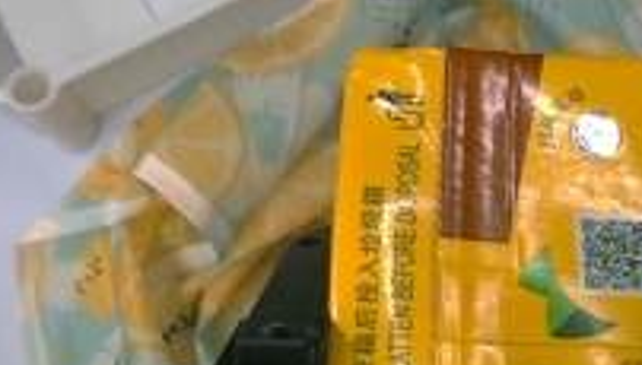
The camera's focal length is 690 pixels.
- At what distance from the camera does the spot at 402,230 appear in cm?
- The depth at the spot at 402,230 is 7.9 cm.
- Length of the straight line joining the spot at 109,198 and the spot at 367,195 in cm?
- The real-world distance between the spot at 109,198 and the spot at 367,195 is approximately 18.2 cm.
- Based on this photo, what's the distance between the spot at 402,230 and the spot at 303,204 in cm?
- The distance separating the spot at 402,230 and the spot at 303,204 is roughly 13.5 cm.
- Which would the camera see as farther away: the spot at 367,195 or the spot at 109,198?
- Between the spot at 367,195 and the spot at 109,198, the object deeper in the scene is the spot at 109,198.
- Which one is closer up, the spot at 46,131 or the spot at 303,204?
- The spot at 46,131 and the spot at 303,204 differ in depth, and the closer of them is the spot at 303,204.
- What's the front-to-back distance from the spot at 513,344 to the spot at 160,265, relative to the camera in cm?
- The spot at 160,265 sits deeper in the scene than the spot at 513,344, by 13.6 cm.
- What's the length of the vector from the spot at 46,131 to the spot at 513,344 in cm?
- Between the spot at 46,131 and the spot at 513,344, the distance is 22.5 cm.
